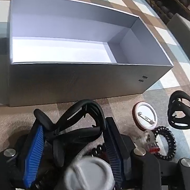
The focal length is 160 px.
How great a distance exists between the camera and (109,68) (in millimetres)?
134

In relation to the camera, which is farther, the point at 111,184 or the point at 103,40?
the point at 103,40

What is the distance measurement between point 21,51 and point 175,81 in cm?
28.5

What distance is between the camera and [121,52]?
9.87 inches

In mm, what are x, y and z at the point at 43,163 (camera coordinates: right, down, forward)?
(-42, 59, 124)

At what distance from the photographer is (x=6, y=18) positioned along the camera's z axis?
0.610ft

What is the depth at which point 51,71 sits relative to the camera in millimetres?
111

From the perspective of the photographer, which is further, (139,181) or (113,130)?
(113,130)

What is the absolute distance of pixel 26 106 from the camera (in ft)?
0.477

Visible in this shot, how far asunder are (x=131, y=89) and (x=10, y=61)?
14.6cm

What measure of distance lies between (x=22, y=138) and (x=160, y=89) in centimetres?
23.2

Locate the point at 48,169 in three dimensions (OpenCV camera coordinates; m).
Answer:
(-0.037, 0.063, 0.123)

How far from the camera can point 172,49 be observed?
0.381 meters

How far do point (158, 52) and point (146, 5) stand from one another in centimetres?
40.0

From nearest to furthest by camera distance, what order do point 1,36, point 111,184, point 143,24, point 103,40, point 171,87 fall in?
point 111,184, point 1,36, point 143,24, point 103,40, point 171,87

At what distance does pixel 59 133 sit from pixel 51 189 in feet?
0.171

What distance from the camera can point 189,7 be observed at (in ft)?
3.786

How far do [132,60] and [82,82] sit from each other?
126mm

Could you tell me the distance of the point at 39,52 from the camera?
0.180m

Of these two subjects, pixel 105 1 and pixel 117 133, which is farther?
pixel 105 1

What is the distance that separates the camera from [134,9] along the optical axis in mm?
406

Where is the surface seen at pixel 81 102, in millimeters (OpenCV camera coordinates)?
(-9, 5, 106)

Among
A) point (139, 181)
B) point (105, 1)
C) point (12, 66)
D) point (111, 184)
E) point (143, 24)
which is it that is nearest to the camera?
point (139, 181)
